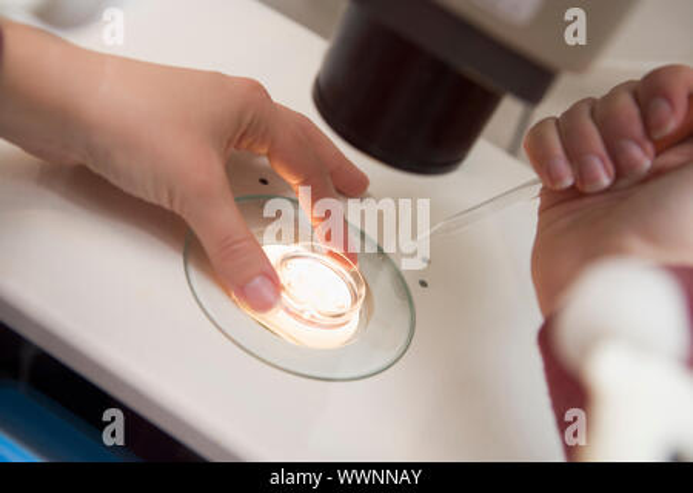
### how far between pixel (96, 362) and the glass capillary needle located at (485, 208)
Approximately 18.5 centimeters.

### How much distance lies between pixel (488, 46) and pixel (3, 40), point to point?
Approximately 15.4 centimeters.

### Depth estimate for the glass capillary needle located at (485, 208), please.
Approximately 43.4 centimeters.

